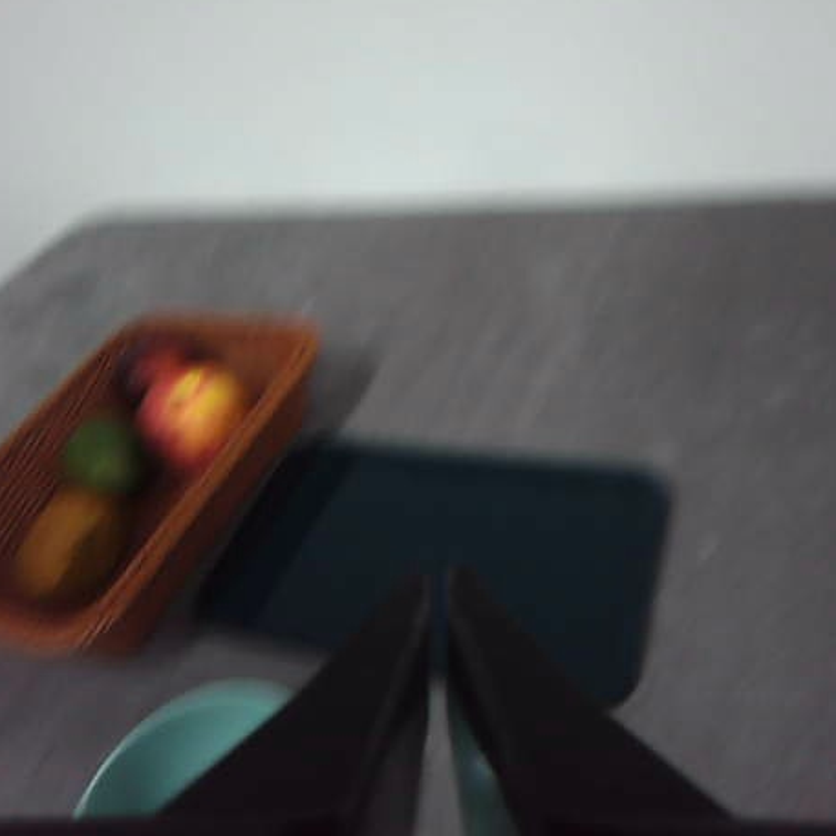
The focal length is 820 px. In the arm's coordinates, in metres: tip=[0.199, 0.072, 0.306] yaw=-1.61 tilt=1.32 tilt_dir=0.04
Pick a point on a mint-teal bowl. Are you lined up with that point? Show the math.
Mint-teal bowl: pixel (196, 727)
Going straight down, the gripper lands: below the picture
Gap right in the picture ≈ -0.182 m
Gap up in the picture ≈ 0.144 m
Picture right, in the arm's axes = (cos(yaw), sin(yaw)) = (cos(-1.61), sin(-1.61)) = (-0.039, -0.999)
Picture up, in the arm's axes = (-sin(yaw), cos(yaw)) = (0.999, -0.039)
Move = gap right × picture right + gap up × picture up = -0.182 × (-0.039, -0.999) + 0.144 × (0.999, -0.039) = (0.151, 0.176) m
Goal = tip + move = (0.199, 0.072) + (0.151, 0.176) = (0.350, 0.248) m
Distance to move = √(0.151² + 0.176²) = 0.232 m
Lined up (within 0.02 m)? 0.232 ≥ 0.02, so no
